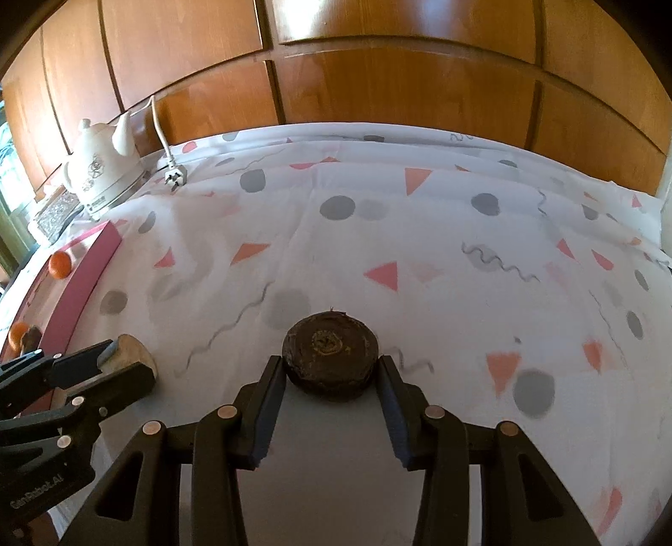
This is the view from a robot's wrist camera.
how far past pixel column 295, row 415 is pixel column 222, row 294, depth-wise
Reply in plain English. 55 millimetres, approximately.
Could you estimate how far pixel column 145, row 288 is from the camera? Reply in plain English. It's roughly 172 millimetres from the lens.
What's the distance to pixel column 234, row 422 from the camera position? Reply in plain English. Approximately 68 millimetres.
